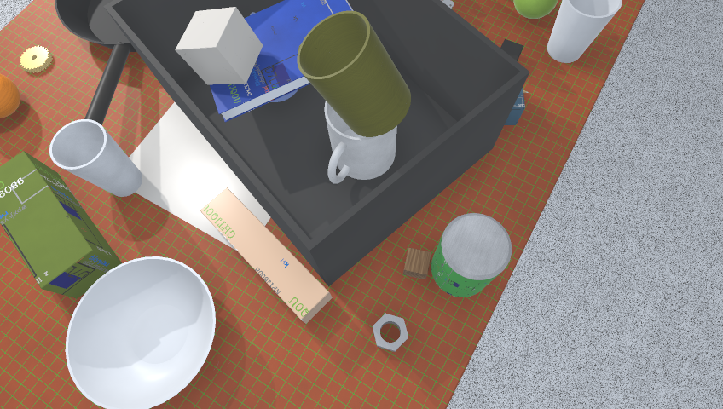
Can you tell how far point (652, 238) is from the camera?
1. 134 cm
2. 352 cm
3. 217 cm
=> 1.
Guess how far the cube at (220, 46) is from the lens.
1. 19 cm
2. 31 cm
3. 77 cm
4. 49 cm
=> 4.
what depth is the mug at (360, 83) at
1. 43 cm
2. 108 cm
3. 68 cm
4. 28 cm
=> 1.
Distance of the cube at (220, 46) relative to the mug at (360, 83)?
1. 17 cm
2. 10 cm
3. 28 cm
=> 1.
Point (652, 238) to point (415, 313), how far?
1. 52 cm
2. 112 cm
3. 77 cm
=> 2.
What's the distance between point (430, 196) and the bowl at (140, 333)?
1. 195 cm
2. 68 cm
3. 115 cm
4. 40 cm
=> 4.
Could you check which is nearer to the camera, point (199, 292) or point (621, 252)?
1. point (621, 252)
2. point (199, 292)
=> 2.
